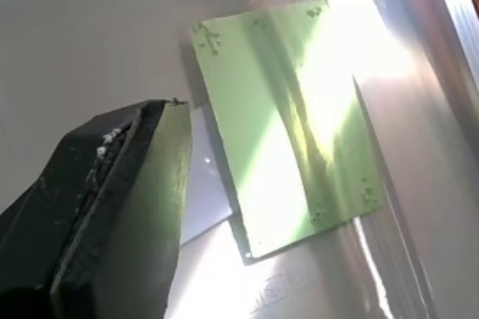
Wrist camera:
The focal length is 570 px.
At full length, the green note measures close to 76mm.
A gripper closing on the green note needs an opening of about 50mm.
